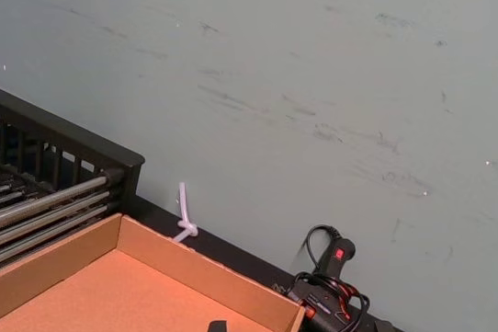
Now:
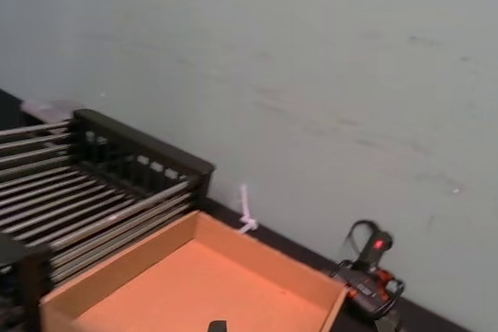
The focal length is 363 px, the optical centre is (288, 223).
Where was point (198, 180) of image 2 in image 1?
[123, 175]
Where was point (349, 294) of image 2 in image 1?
[308, 314]
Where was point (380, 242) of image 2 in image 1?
[341, 251]
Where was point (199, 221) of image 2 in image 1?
[124, 226]
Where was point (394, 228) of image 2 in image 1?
[355, 236]
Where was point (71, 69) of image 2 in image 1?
out of view
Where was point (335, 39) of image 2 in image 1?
[293, 15]
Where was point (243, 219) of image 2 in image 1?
[180, 224]
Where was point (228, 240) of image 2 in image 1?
[160, 250]
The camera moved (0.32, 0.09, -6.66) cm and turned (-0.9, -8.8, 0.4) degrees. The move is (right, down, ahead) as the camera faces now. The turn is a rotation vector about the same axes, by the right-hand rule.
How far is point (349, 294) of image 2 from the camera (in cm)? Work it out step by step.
In image 1: (308, 314)
Lens distortion: small
Without the rotation = (308, 314) rotated by (0.9, 8.8, -0.4) degrees = (365, 309)
Parallax in x = 365 - 349 = 16 px
Pixels from centre = 365 - 288 = 77 px
Depth = (focal length * move right - pixels from centre * move ahead) / parallax = (363 * 0.32 - 77 * (-6.66)) / 16 = (116.16 - (-512.82)) / 16 = 628.98 / 16 = 39.3 cm
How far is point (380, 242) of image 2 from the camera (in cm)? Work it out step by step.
In image 1: (341, 251)
Lens distortion: small
Without the rotation = (341, 251) rotated by (0.9, 8.8, -0.4) degrees = (400, 246)
Parallax in x = 400 - 380 = 20 px
Pixels from centre = 400 - 288 = 112 px
Depth = (focal length * move right - pixels from centre * move ahead) / parallax = (363 * 0.32 - 112 * (-6.66)) / 20 = (116.16 - (-745.92)) / 20 = 862.08 / 20 = 43.1 cm
